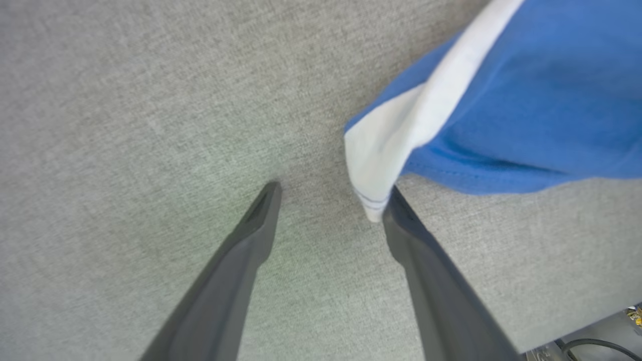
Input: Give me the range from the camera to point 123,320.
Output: 12.2 centimeters
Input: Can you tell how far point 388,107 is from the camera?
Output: 8.0 centimeters
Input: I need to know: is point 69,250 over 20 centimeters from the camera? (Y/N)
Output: N
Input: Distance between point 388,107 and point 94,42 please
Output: 10.6 centimeters
